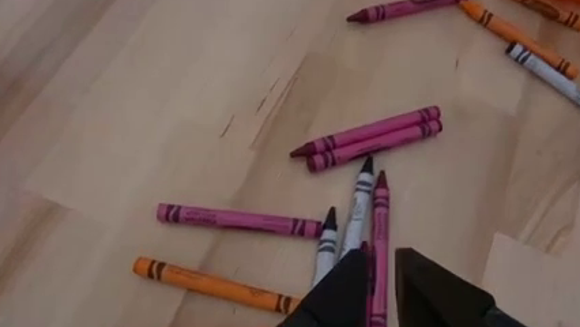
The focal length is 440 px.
[request] What's the depth to point <332, 262>?
A: 0.22 m B: 0.32 m C: 0.15 m
[reply] A: 0.22 m
[request] Is point <522, 282> more remote from the camera than point <498, 126>?
A: Yes B: No
[reply] B: No
[request] I wonder if point <384, 33> is further away from the camera than point <230, 241>.
A: Yes B: No
[reply] A: Yes
[request] How much is the distance from point <384, 33> to point <14, 86>?
A: 0.11 m B: 0.21 m
[reply] B: 0.21 m
